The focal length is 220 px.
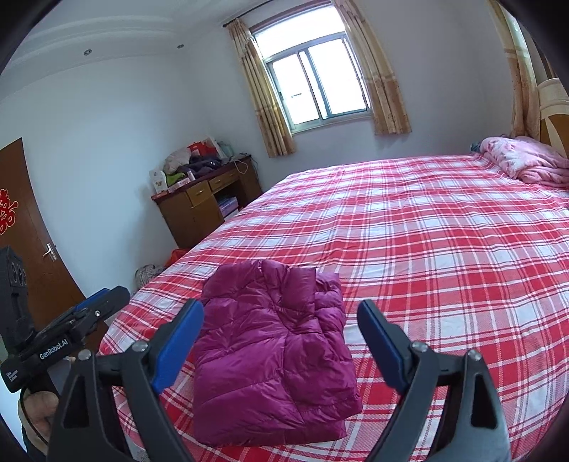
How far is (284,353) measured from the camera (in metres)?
0.224

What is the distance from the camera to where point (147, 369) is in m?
0.068

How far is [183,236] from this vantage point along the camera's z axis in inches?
82.31

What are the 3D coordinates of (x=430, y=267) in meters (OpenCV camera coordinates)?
(0.299, 0.048, 0.349)

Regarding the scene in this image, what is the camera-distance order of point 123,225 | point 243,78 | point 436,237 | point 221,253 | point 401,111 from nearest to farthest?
point 436,237 → point 221,253 → point 401,111 → point 123,225 → point 243,78

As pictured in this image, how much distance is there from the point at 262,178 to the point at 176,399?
2.560 metres

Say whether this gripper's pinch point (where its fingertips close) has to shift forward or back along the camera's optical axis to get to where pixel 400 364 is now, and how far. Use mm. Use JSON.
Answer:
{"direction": "back", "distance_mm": 59}

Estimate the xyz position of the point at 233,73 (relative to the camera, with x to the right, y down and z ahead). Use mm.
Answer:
(-534, -2005, 1966)

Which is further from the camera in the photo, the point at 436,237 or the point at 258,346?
the point at 436,237

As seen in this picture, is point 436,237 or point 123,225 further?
point 123,225

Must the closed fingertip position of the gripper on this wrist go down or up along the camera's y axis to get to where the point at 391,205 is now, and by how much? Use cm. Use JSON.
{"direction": "up", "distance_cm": 15.4}

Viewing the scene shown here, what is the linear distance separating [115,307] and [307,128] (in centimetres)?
235.1

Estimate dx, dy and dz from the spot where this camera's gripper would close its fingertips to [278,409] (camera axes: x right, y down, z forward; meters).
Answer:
(0.000, 0.125, 0.035)

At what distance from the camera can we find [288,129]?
2.111m

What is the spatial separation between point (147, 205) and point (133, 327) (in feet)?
5.912

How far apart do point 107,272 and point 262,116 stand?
224.0 centimetres

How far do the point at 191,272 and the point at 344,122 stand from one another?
6.544ft

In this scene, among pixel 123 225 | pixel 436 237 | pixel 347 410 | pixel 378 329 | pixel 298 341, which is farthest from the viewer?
pixel 123 225

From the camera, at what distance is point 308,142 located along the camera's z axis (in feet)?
6.971

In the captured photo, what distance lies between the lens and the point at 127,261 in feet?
5.670

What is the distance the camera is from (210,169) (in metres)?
2.029

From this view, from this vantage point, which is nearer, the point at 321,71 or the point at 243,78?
the point at 321,71

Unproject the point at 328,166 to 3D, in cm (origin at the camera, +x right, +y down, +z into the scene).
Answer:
(53.8, -81.3, 216.7)

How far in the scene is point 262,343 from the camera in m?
0.248

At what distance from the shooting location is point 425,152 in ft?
5.182

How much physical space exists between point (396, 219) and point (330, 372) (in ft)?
1.632

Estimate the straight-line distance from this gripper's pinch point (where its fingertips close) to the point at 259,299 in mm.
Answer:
203
